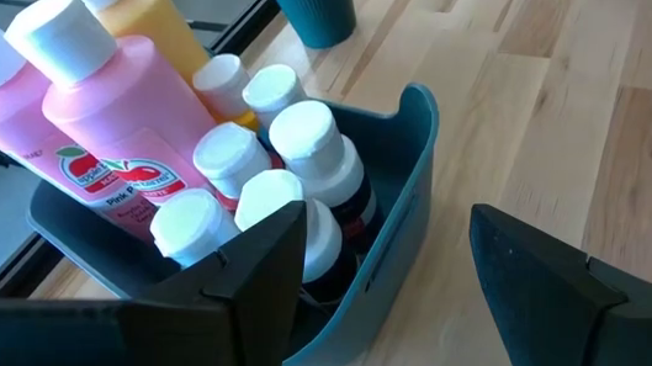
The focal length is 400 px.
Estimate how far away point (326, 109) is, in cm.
16.1
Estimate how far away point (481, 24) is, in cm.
32.6
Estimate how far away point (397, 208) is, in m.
0.151
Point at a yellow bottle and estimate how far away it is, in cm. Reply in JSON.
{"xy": [133, 8], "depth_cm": 18.4}
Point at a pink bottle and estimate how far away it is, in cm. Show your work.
Pixel: (122, 104)
Opposite edges: (82, 144), (156, 51)
Apparent size = sqrt((156 - 82)^2 + (144 - 51)^2) = 119 px
Real size: about 4.6 cm
Depth = focal length * real size / apparent size = 400 * 4.6 / 119 = 15.5 cm
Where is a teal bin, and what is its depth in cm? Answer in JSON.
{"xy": [393, 138], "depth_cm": 22.4}
